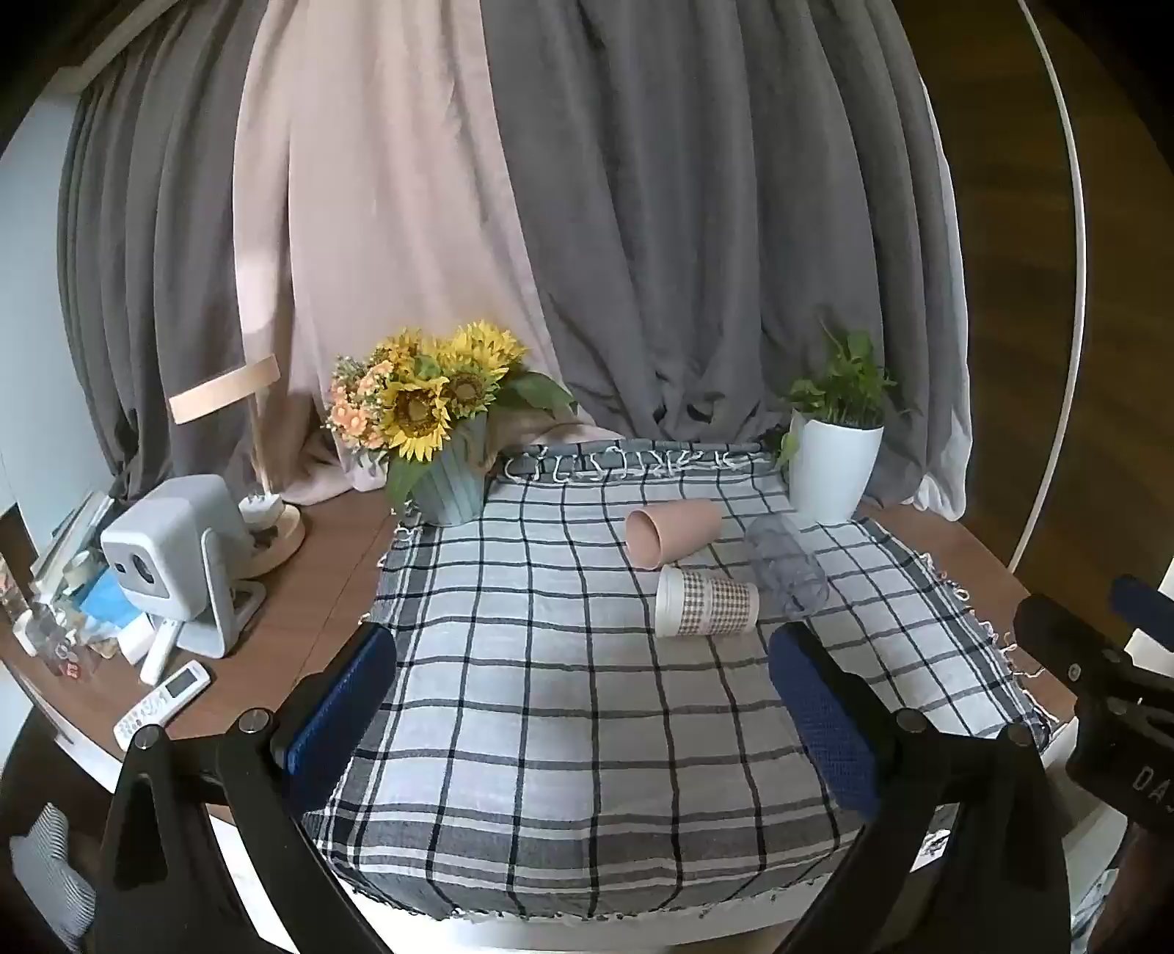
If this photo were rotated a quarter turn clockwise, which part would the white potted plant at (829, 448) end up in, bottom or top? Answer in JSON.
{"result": "bottom"}

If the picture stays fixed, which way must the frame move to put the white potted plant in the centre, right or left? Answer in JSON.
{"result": "right"}

